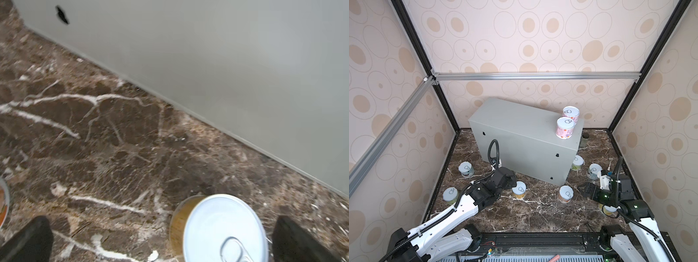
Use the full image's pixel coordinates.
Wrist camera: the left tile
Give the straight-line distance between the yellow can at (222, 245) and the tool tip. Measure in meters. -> 0.13
